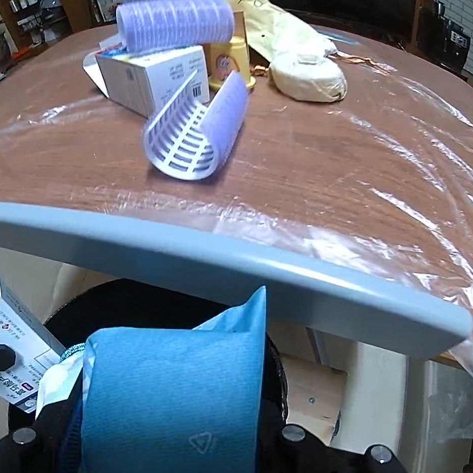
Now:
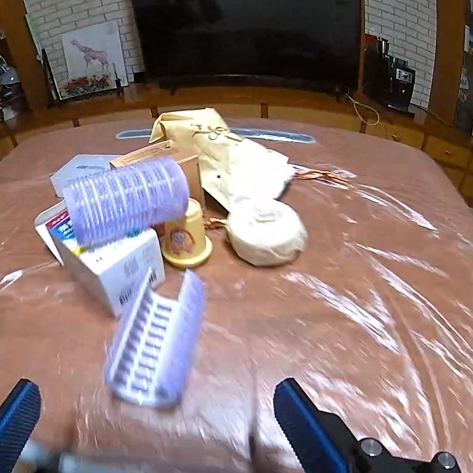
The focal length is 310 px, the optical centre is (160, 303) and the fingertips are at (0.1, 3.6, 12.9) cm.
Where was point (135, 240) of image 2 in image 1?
[183, 50]
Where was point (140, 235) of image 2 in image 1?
[187, 48]
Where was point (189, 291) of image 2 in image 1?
[232, 82]
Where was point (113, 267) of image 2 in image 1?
[160, 65]
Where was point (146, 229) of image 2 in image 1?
[193, 45]
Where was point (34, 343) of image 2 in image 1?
[71, 150]
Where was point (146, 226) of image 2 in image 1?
[194, 42]
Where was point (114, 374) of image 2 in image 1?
[152, 144]
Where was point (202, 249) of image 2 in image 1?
[246, 80]
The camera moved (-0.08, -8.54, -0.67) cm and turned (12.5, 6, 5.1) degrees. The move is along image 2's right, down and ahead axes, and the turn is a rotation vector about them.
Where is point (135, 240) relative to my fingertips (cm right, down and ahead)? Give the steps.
Same point in image 1: (183, 50)
Lens distortion: too large to triangulate
Depth ≈ 18.5 cm
Right of the camera = (x - centre x) × depth / focal length = (135 - 160) × 18.5 / 310 = -1.5 cm
Down from the camera = (y - centre y) × depth / focal length = (240 - 303) × 18.5 / 310 = -3.8 cm
Offset = (right, down, depth) - fingertips = (-1.5, -3.8, 18.5) - (0.1, 3.6, 12.9) = (-1.6, -7.4, 5.6) cm
Between the fingers? no
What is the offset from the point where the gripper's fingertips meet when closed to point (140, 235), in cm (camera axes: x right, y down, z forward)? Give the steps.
Same point in image 1: (187, 48)
Lens distortion: too large to triangulate
Depth ≈ 18.7 cm
Right of the camera = (x - centre x) × depth / focal length = (140 - 160) × 18.7 / 310 = -1.2 cm
Down from the camera = (y - centre y) × depth / focal length = (235 - 303) × 18.7 / 310 = -4.1 cm
Offset = (right, down, depth) - fingertips = (-1.2, -4.1, 18.7) - (0.1, 3.6, 12.9) = (-1.3, -7.7, 5.8) cm
Between the fingers? no
